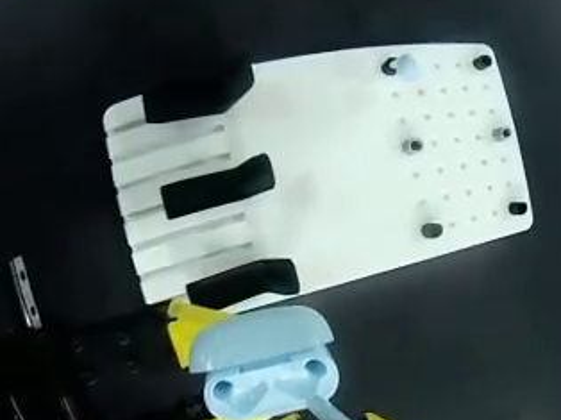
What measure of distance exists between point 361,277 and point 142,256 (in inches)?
5.77

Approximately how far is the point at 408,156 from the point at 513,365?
0.669 ft

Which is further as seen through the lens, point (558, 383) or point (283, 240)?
point (558, 383)

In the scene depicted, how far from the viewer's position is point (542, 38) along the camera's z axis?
0.888ft

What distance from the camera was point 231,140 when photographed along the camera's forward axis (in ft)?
0.790

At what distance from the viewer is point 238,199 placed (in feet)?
0.740

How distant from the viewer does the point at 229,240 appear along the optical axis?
239 millimetres

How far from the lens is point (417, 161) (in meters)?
0.250

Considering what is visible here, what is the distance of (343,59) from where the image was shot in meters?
0.248

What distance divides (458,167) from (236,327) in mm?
208

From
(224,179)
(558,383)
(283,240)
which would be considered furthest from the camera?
(558,383)

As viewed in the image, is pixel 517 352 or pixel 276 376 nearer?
pixel 276 376

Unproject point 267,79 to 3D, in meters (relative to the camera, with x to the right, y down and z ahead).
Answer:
(-0.011, -0.088, 0.244)

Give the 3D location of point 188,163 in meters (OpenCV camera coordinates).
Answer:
(-0.059, -0.031, 0.238)

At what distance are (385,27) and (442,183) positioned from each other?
0.127 meters

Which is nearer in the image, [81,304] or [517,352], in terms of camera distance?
[81,304]

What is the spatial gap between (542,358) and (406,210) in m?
0.199

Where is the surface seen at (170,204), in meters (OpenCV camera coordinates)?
(-0.063, -0.005, 0.212)

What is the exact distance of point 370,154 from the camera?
0.248 m

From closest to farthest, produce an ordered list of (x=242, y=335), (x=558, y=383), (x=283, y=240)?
(x=242, y=335) → (x=283, y=240) → (x=558, y=383)

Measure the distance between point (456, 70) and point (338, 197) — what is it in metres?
0.138

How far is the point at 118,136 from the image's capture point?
23.5 cm

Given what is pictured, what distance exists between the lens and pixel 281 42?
25.1cm
